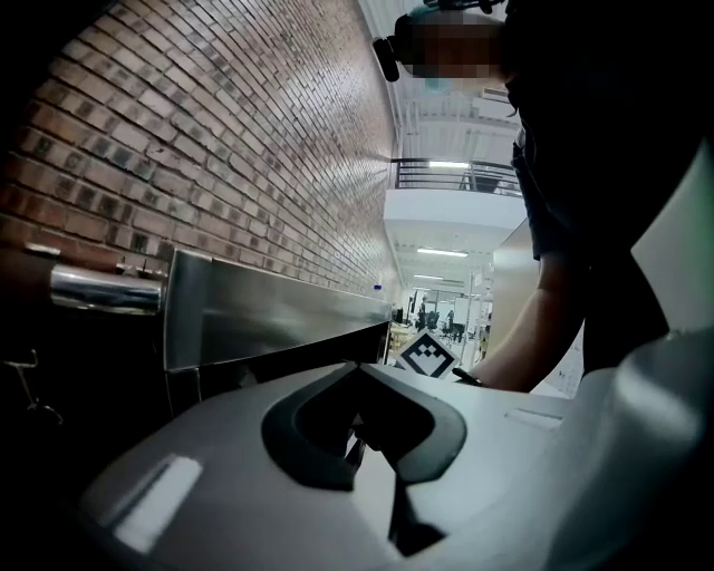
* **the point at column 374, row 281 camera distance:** 2.8 m
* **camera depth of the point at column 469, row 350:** 2.7 m
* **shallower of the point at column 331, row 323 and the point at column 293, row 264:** the point at column 331, row 323
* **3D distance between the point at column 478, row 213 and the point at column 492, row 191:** 0.9 m
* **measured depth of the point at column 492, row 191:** 2.5 m
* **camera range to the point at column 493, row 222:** 2.2 m
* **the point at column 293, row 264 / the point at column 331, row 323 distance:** 0.7 m
